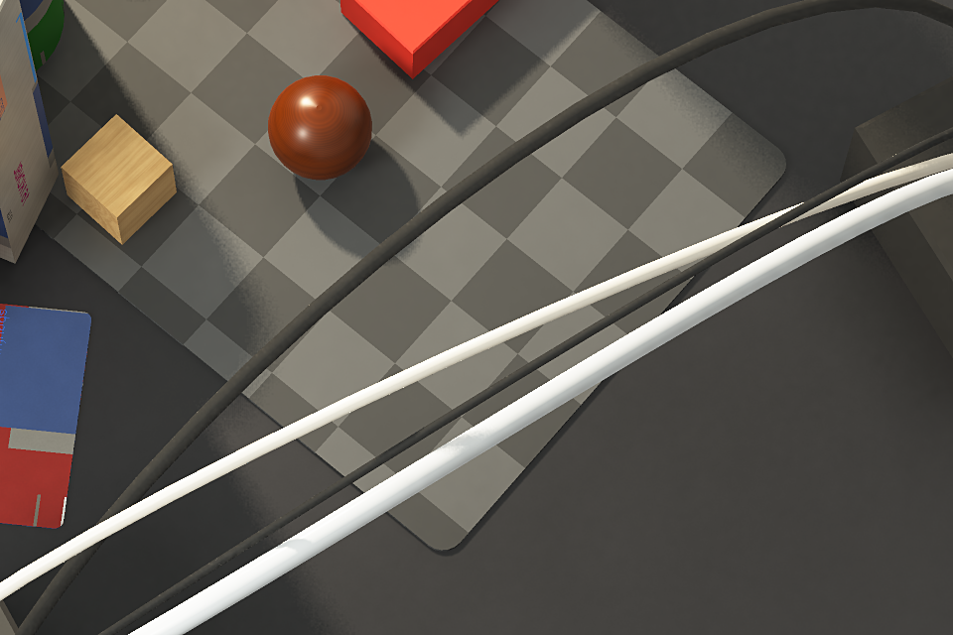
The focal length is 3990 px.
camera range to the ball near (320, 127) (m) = 1.50
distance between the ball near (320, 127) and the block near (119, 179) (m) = 0.08
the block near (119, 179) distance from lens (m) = 1.50
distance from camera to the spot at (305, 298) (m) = 1.52
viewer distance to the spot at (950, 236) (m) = 1.47
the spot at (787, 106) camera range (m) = 1.55
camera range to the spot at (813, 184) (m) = 1.54
